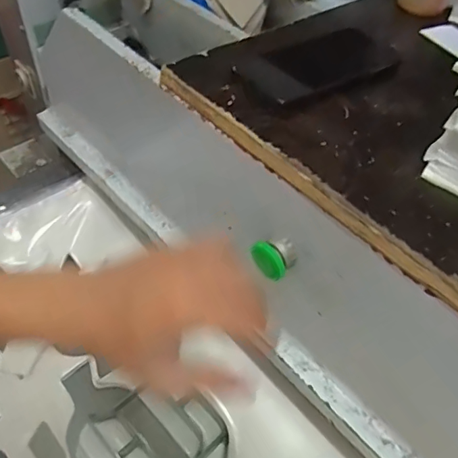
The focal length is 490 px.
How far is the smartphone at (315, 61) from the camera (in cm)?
46.8
